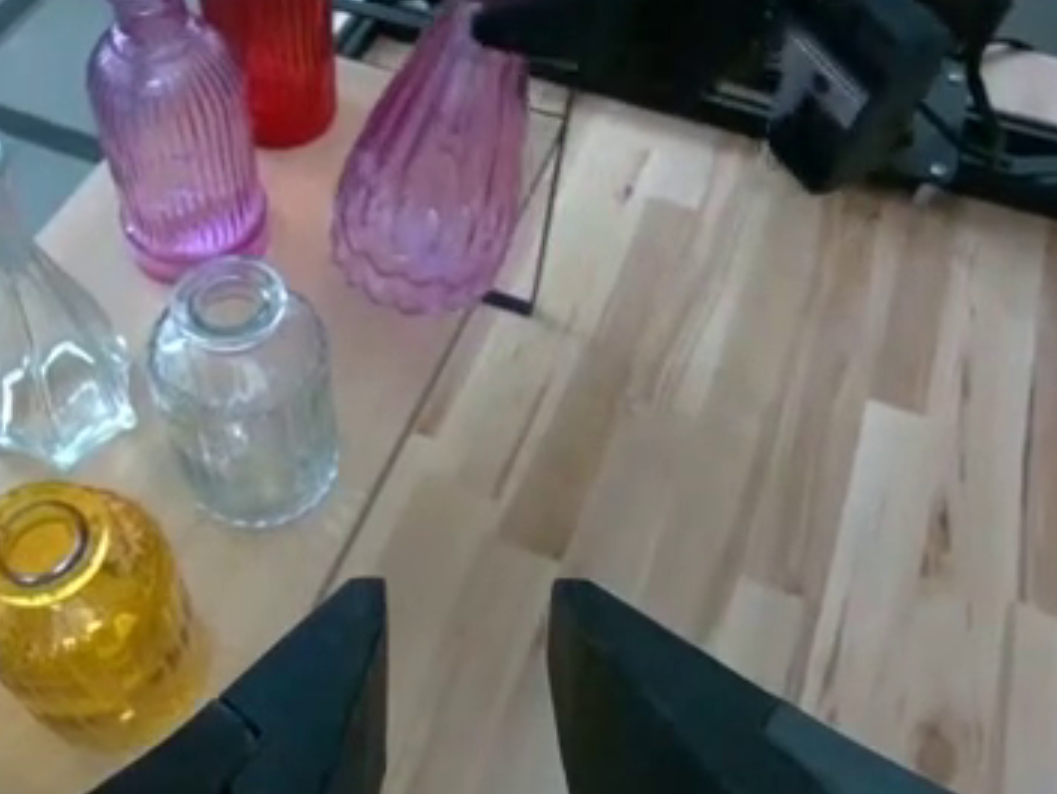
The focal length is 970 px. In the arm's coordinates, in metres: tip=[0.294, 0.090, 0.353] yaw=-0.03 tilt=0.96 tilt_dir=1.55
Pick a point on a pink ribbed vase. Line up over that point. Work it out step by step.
Pink ribbed vase: pixel (166, 127)
Spot straight below the gripper: below the picture
Error right in the picture ~ -0.097 m
Error up in the picture ~ 0.264 m
Picture right, in the arm's axes = (cos(yaw), sin(yaw)) = (cos(-0.03), sin(-0.03)) = (1.000, -0.030)
Picture up, in the arm's axes = (-sin(yaw), cos(yaw)) = (0.030, 1.000)
Move = error right * picture right + error up * picture up = -0.097 * (1.000, -0.030) + 0.264 * (0.030, 1.000) = (-0.089, 0.267) m
Target = tip + move = (0.294, 0.090) + (-0.089, 0.267) = (0.205, 0.357) m
Distance to move = sqrt((-0.089)**2 + 0.267**2) = 0.281 m
Lined up already (within 0.02 m)? 0.281 >= 0.02, so no
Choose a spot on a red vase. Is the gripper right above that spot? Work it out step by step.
Red vase: pixel (267, 19)
Spot straight below the gripper: below the picture
Error right in the picture ~ -0.067 m
Error up in the picture ~ 0.354 m
Picture right, in the arm's axes = (cos(yaw), sin(yaw)) = (cos(-0.03), sin(-0.03)) = (1.000, -0.030)
Picture up, in the arm's axes = (-sin(yaw), cos(yaw)) = (0.030, 1.000)
Move = error right * picture right + error up * picture up = -0.067 * (1.000, -0.030) + 0.354 * (0.030, 1.000) = (-0.056, 0.356) m
Target = tip + move = (0.294, 0.090) + (-0.056, 0.356) = (0.238, 0.446) m
Distance to move = sqrt((-0.056)**2 + 0.356**2) = 0.360 m
Lined up (within 0.02 m)? 0.360 >= 0.02, so no
